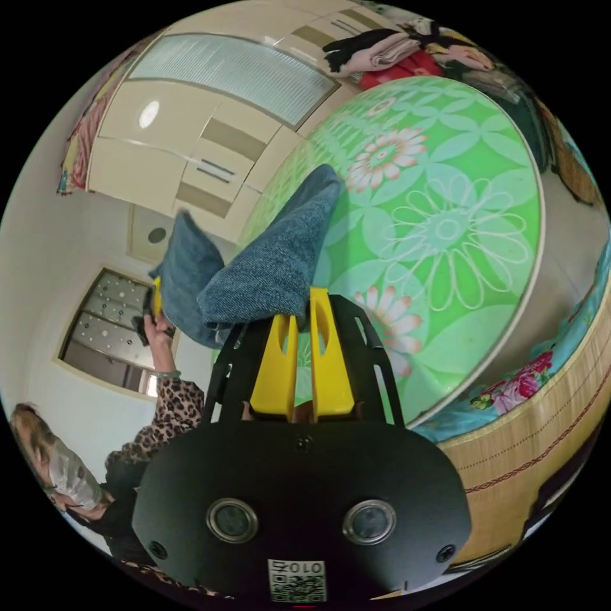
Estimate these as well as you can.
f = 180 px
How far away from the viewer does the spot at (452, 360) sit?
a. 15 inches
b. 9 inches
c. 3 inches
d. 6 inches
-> c
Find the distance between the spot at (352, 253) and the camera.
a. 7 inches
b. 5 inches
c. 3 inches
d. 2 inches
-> a
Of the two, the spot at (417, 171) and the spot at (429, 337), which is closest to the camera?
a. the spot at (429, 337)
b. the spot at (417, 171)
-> a
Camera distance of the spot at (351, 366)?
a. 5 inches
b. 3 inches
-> b
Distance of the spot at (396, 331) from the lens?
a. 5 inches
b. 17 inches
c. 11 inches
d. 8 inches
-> a
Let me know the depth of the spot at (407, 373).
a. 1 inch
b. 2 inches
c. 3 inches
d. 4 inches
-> d
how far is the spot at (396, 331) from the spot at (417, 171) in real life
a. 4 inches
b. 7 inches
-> b
